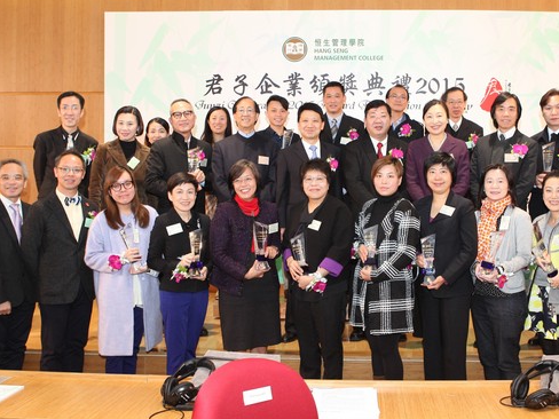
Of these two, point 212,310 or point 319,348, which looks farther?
point 212,310

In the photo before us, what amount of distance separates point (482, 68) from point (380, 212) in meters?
3.41

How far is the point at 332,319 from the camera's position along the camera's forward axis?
11.8ft

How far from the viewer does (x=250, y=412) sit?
170 cm

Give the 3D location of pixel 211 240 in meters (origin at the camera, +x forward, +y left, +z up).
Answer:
(3.72, 0.38, -0.18)

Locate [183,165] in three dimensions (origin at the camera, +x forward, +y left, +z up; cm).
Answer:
(468, 67, 32)

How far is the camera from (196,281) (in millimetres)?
3654

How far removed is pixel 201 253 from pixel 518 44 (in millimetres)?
4291

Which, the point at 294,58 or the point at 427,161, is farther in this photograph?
the point at 294,58

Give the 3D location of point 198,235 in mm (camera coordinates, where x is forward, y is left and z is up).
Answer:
(3639, 442, -142)

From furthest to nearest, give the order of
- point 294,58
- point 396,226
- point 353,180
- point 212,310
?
point 294,58 > point 212,310 > point 353,180 > point 396,226

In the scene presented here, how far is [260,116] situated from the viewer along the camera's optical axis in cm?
664

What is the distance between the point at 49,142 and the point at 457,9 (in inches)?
160

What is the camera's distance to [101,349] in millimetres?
3615

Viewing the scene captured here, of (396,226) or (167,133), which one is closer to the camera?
(396,226)

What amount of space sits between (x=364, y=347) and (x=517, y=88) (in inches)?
133

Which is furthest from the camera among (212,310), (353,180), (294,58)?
(294,58)

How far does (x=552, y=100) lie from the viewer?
416 cm

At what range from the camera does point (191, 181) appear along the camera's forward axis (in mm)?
3705

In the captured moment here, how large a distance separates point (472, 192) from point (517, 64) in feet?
8.74

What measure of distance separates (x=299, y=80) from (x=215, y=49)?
3.00 ft

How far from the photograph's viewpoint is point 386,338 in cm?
351

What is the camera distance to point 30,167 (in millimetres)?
7281
